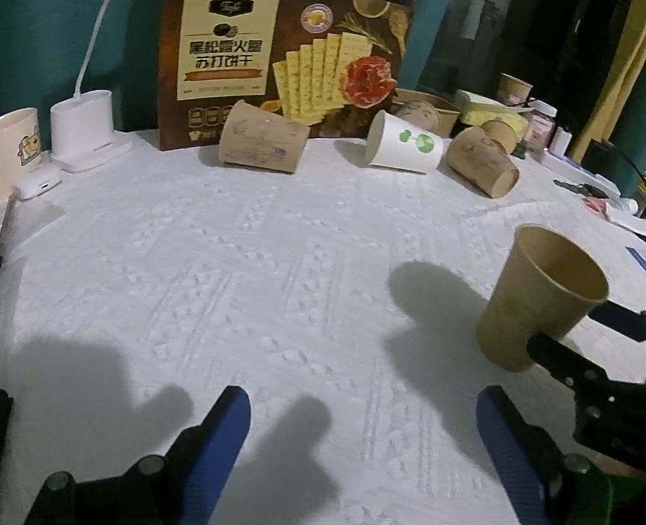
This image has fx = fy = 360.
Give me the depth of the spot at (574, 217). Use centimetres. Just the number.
44.7

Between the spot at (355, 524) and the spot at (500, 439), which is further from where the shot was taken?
spot at (355, 524)

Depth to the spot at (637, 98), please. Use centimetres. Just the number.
73.0

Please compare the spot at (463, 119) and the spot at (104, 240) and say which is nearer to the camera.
spot at (104, 240)

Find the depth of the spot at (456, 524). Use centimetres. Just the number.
13.5

